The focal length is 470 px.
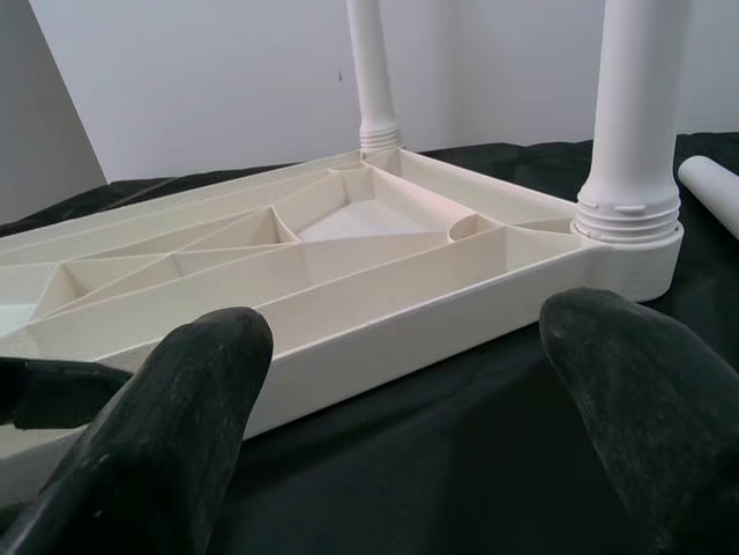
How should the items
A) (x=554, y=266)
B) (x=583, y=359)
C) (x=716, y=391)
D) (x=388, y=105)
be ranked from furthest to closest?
(x=388, y=105) > (x=554, y=266) > (x=583, y=359) > (x=716, y=391)

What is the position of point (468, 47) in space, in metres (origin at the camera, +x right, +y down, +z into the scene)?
(0.125, -0.283, 0.585)

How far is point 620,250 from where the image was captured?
0.26 meters

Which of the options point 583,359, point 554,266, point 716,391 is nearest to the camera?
point 716,391

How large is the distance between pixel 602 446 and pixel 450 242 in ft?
0.71

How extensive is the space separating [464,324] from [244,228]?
219mm

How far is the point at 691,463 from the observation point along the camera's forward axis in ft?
0.20

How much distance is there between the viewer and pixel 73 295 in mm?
325

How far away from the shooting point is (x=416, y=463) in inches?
7.35

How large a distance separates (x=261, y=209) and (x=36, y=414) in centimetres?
24.2

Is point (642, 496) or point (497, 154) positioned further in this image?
point (497, 154)

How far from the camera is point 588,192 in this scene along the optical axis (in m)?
0.27

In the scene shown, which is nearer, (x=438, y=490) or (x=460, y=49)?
(x=438, y=490)

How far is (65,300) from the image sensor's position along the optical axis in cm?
31.5

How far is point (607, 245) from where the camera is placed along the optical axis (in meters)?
0.26

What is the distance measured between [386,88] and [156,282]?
348mm

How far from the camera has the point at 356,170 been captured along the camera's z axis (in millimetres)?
491

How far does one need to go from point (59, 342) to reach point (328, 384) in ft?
0.51

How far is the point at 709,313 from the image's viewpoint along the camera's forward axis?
0.794ft

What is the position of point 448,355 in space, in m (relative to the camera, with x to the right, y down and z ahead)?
(0.041, 0.043, 0.243)

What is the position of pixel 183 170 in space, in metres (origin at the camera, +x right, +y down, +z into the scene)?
(-0.317, -0.173, 0.789)

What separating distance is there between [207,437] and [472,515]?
0.12m

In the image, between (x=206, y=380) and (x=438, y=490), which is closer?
(x=206, y=380)
